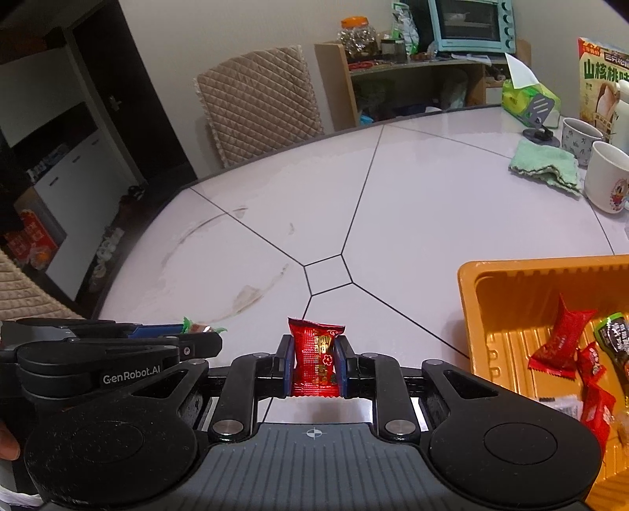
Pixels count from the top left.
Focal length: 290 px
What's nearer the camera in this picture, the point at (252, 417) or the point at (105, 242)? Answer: the point at (252, 417)
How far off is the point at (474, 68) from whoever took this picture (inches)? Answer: roughly 33.4 inches
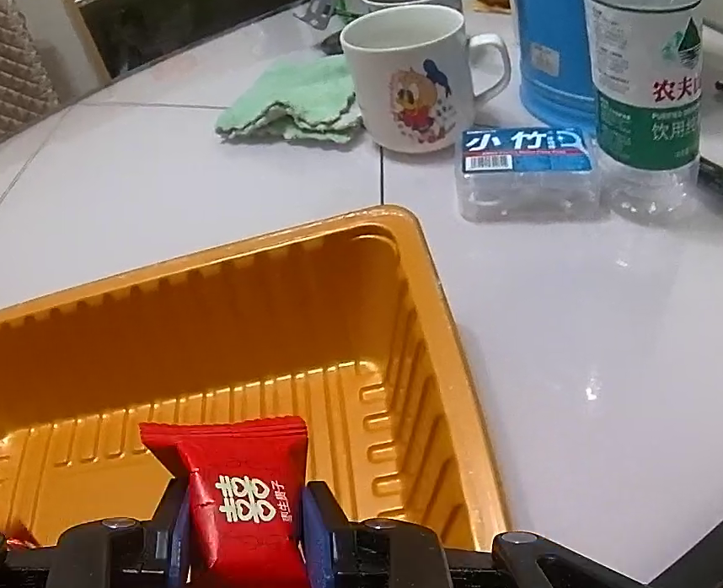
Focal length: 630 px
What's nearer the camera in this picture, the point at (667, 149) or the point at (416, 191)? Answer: the point at (667, 149)
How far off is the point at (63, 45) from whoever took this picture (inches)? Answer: roughly 51.6 inches
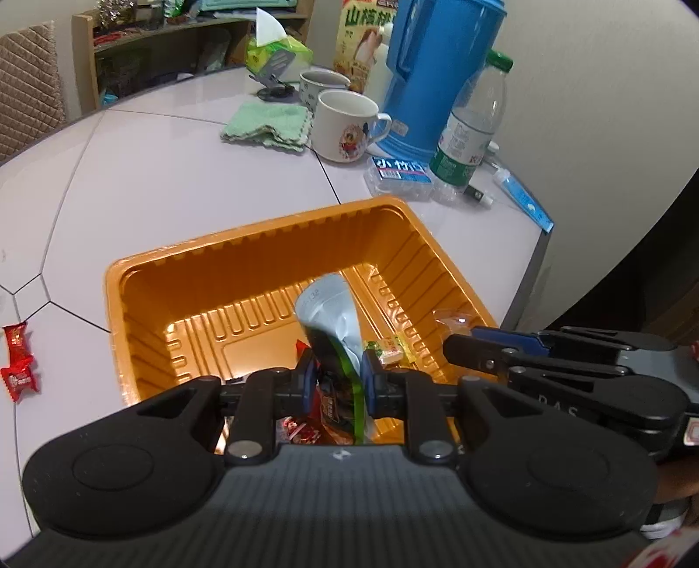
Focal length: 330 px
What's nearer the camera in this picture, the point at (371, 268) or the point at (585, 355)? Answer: the point at (585, 355)
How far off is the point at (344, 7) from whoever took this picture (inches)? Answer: roughly 18.3 inches
